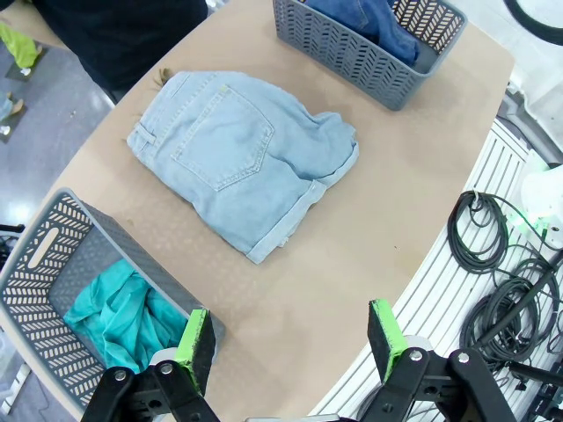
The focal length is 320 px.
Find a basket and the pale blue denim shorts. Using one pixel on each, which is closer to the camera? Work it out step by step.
Basket: pixel (436, 24), depth ≈ 48.3 cm
Pale blue denim shorts: pixel (231, 141), depth ≈ 41.5 cm
Comparison: 41.5 < 48.3
Closer: pale blue denim shorts
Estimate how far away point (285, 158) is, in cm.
43.2
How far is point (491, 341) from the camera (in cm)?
52.6
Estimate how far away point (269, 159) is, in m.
0.420
